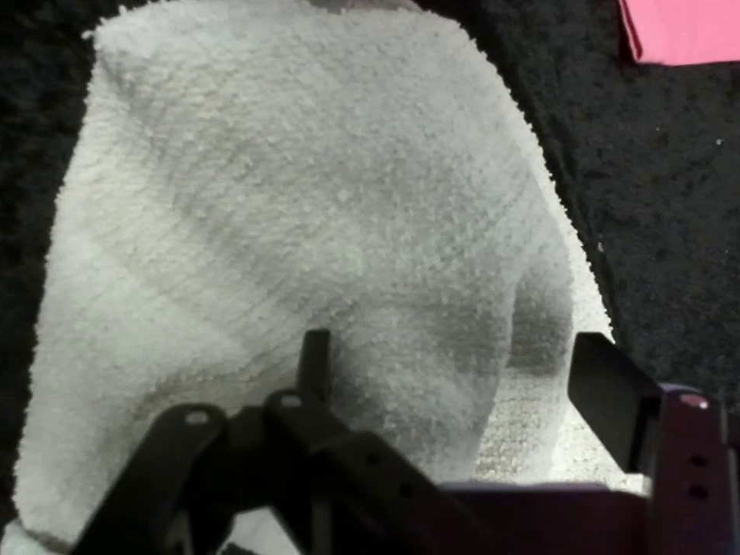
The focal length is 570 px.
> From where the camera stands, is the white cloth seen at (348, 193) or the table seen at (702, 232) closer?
The white cloth.
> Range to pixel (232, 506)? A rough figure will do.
11 cm.
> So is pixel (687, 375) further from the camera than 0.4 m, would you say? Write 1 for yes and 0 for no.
0
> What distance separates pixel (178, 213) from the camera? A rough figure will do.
15 cm.
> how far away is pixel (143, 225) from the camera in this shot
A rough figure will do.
14 cm.
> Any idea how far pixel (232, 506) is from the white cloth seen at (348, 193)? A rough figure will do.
8 cm.
